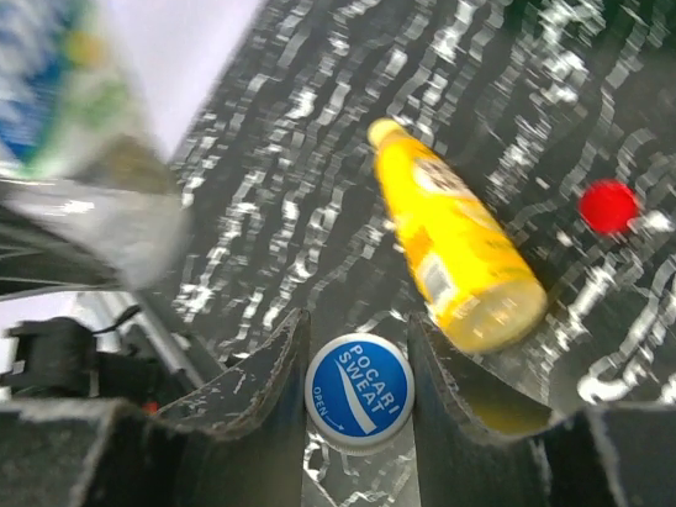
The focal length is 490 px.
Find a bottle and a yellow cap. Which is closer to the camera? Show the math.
Bottle: pixel (482, 294), depth ≈ 28.0 cm
Yellow cap: pixel (384, 127), depth ≈ 42.5 cm
Comparison: 28.0 < 42.5
Closer to the camera: bottle
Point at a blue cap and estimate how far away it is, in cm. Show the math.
Location: (359, 392)
Edges: (319, 431), (399, 351)
Size in pixels = √((399 - 319)² + (431 - 351)²) = 113 px
True size ≈ 2.9 cm
Distance from the camera = focal length · true size / size in pixels = 490 · 2.9 / 113 = 12.6 cm
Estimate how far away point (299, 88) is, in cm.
59.0
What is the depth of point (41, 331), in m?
0.46
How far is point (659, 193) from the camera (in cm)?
30.3
